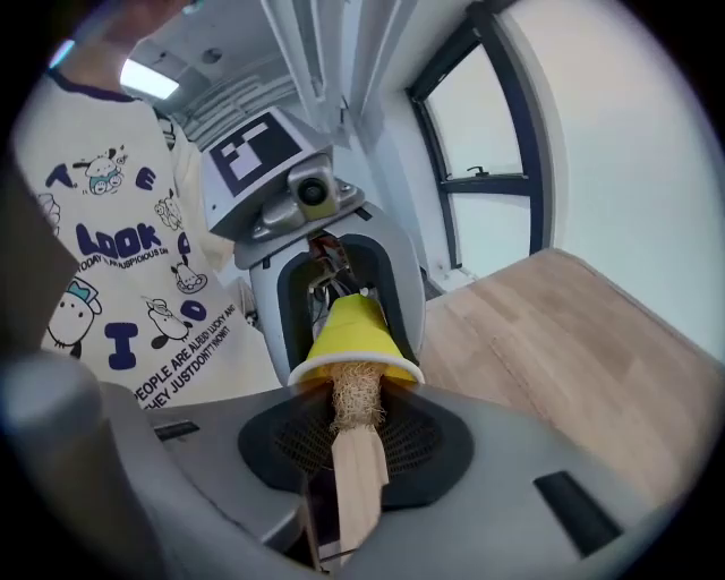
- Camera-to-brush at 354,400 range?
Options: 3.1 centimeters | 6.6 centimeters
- 6.6 centimeters
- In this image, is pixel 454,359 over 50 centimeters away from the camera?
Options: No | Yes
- No
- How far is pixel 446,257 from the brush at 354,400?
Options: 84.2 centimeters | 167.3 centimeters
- 167.3 centimeters
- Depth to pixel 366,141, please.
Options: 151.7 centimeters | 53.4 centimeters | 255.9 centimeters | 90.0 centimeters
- 151.7 centimeters
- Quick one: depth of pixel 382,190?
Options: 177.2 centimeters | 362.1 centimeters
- 177.2 centimeters
